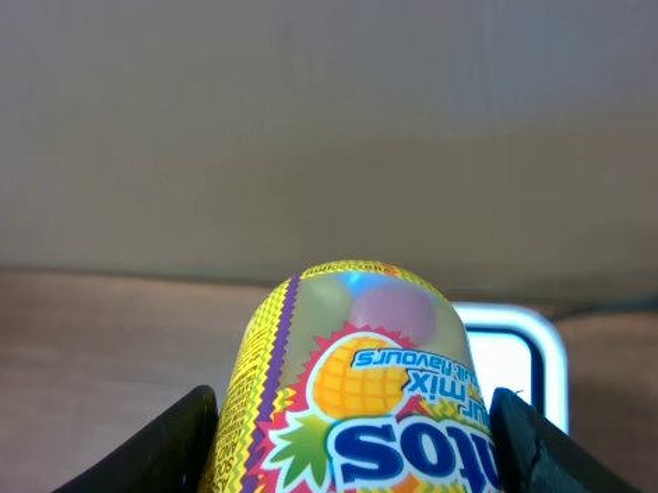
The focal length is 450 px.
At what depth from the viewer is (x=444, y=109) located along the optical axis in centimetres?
21.6

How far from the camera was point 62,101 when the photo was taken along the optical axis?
313 mm

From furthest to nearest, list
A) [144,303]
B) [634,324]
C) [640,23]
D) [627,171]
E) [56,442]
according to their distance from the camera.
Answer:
[144,303]
[56,442]
[634,324]
[627,171]
[640,23]

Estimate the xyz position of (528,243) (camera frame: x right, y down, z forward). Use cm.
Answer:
(12.2, -0.2, 26.8)

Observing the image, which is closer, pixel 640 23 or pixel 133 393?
pixel 640 23

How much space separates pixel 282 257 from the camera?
38.3 centimetres

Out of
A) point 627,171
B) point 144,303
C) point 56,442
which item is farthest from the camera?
point 144,303

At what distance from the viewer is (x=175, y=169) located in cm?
33.3

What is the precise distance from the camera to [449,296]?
1.119ft

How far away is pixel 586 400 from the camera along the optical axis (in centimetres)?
24.9

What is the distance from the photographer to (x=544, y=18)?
168 millimetres

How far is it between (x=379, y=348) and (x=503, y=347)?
5.52 inches

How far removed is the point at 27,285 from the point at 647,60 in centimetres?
65.9

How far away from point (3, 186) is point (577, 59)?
0.491 meters

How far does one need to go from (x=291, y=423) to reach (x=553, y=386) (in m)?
0.156

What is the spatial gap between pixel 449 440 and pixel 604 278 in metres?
0.252

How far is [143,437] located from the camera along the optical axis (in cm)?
7.2

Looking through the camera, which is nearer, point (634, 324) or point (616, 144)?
point (616, 144)

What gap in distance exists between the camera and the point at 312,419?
0.069 meters

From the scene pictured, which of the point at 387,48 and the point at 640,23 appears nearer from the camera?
the point at 640,23

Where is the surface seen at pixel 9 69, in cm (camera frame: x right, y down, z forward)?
(-20.8, -11.6, 30.5)

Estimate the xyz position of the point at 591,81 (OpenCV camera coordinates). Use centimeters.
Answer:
(10.9, -6.8, 18.0)

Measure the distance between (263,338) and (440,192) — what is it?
19.4 centimetres
